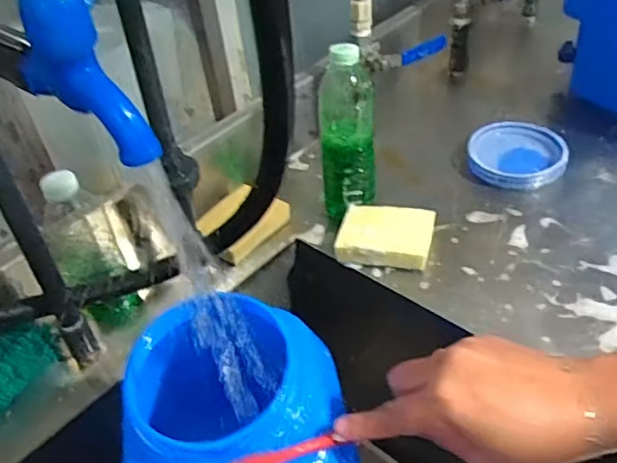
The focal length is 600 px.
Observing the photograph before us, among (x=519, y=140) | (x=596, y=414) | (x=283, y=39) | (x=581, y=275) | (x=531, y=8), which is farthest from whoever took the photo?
(x=531, y=8)

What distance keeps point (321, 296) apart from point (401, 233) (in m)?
0.268

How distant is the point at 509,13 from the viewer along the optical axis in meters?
1.118

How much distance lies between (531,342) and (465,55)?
1.736 feet

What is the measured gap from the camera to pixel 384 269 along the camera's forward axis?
0.671 m

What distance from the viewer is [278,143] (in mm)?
454

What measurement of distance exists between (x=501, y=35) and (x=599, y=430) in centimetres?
99.1

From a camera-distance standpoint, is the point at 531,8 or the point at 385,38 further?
the point at 531,8

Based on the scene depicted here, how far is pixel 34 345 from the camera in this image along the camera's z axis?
23.69 inches

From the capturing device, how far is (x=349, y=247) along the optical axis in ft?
2.170

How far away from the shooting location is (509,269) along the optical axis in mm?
654

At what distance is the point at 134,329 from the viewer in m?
0.661

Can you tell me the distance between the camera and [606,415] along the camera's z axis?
1.065ft

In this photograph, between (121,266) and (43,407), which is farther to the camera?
(121,266)

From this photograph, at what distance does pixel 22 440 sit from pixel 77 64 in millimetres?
415

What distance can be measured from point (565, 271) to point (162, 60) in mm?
511

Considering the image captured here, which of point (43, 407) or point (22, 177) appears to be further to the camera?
point (22, 177)

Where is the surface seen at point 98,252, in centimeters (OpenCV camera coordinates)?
(-22.3, 2.3, 64.3)

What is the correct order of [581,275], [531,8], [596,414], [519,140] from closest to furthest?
[596,414] < [581,275] < [519,140] < [531,8]

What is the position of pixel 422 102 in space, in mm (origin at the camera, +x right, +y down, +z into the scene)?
(205, -233, 1089)

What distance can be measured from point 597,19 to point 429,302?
1.549 feet

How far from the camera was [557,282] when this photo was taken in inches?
25.04

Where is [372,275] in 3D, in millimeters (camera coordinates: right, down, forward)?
(71, 49, 671)
